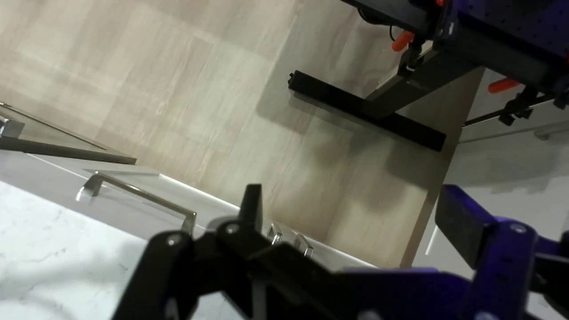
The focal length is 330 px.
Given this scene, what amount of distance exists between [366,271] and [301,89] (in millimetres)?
1143

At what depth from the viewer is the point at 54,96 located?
1.228 m

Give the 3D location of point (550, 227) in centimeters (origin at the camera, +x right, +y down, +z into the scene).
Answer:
(56.2, 14.4, 69.7)

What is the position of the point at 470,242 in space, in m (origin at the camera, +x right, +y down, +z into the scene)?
(0.073, 0.033, 0.131)

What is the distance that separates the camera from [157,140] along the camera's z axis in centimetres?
123.3

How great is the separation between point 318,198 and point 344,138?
0.259m

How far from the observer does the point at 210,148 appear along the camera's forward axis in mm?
1243

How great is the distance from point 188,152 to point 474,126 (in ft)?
3.471

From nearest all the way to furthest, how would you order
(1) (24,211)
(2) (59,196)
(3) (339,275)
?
(3) (339,275) < (1) (24,211) < (2) (59,196)

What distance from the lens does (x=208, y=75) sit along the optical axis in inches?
50.06

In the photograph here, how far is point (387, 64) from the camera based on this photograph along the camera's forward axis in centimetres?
131.1

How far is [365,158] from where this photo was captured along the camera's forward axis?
1275 mm

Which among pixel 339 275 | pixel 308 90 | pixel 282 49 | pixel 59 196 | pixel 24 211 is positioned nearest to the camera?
pixel 339 275

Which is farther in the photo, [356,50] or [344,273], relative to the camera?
[356,50]

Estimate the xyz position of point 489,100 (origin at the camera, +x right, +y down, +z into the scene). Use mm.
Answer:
(713, -213, 1156)

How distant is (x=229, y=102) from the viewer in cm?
126.7

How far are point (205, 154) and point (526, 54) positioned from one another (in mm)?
1022

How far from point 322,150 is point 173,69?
66.2cm

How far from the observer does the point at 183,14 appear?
1287 millimetres

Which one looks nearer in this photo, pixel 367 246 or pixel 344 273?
pixel 344 273

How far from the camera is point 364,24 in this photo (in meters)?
1.320

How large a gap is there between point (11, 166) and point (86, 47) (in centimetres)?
106.6

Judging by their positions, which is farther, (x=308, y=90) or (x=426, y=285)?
(x=308, y=90)
